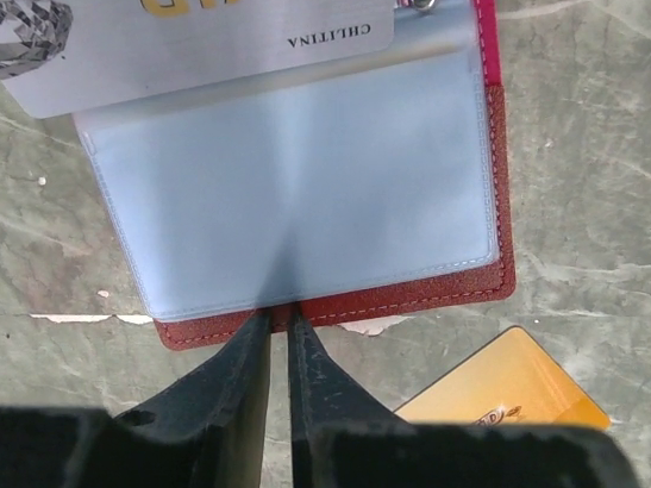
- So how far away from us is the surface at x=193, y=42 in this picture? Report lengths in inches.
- 4.3 inches
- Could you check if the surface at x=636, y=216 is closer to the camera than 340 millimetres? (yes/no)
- yes
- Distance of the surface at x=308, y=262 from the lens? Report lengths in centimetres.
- 13.4 centimetres
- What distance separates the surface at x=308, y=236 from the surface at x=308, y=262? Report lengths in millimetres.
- 7 millimetres
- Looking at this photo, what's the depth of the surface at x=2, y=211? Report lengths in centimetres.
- 14.0 centimetres
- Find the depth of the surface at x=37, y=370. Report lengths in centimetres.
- 16.1 centimetres
